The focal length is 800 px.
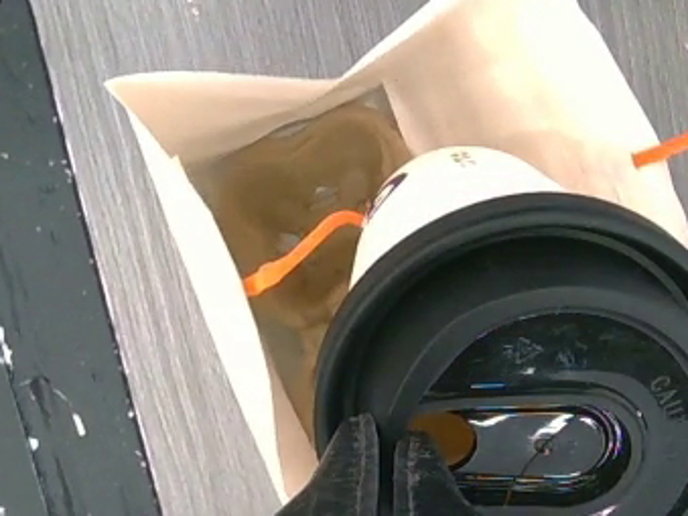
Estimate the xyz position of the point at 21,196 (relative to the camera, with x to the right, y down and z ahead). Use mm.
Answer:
(-175, -33, 450)

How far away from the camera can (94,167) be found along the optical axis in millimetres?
454

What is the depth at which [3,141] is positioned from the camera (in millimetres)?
448

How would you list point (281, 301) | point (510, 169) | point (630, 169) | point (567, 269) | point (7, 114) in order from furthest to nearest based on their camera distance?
point (7, 114) → point (281, 301) → point (630, 169) → point (510, 169) → point (567, 269)

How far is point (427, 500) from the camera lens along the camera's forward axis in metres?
0.10

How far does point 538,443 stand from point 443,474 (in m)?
0.04

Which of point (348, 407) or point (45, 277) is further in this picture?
point (45, 277)

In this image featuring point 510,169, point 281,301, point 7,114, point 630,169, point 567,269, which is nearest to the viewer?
point 567,269

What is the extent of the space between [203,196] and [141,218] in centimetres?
5.7

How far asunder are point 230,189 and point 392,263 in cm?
29.5

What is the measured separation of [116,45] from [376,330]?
35.5 cm

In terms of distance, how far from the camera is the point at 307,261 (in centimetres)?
44.2

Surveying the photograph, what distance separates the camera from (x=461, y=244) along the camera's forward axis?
0.14 metres

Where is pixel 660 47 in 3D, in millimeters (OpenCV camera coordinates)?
(192, -127, 481)

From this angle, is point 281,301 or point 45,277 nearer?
point 281,301

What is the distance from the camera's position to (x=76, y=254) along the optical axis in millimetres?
455

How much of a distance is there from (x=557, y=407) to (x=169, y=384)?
355 mm

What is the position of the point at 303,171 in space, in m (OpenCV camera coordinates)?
(-0.021, -0.046, 0.439)

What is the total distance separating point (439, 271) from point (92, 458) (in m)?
0.38

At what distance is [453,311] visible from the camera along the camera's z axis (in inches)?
5.27

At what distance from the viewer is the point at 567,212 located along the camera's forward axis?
0.462ft

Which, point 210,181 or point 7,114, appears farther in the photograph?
point 7,114

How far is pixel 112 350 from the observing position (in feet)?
1.51
